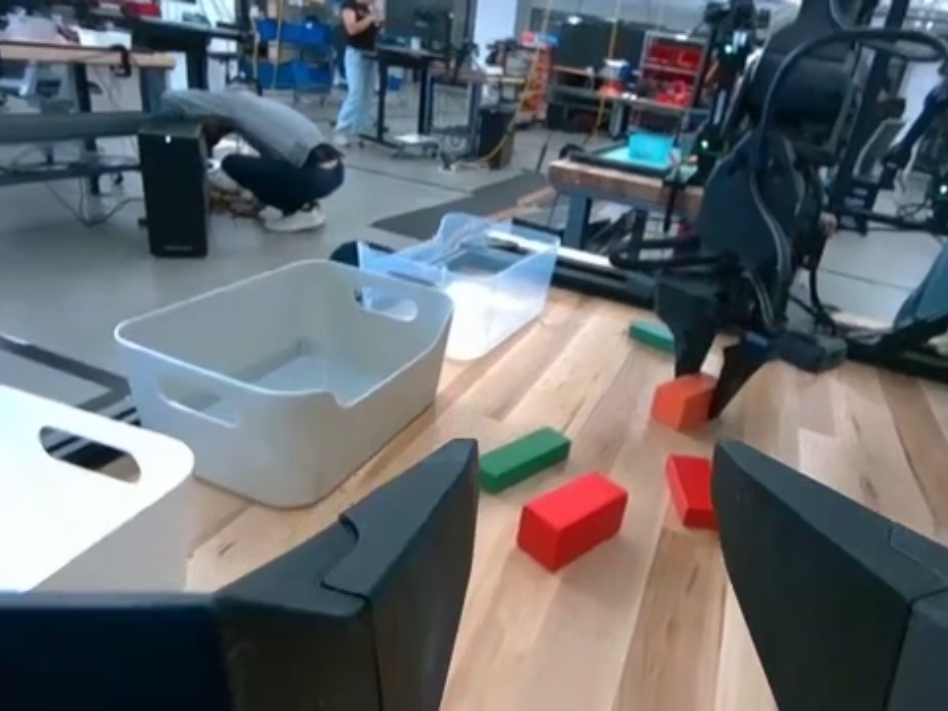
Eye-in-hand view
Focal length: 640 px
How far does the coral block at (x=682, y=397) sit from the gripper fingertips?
407 mm.
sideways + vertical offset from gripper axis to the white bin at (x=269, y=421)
156 mm to the left and 88 mm down.
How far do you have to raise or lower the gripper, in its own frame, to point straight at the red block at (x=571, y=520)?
145 mm down.
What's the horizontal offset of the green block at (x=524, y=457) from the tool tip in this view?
26 mm to the left.
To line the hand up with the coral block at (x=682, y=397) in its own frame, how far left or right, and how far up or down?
95 mm to the right and 144 mm down.
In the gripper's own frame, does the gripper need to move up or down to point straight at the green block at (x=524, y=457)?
Down.
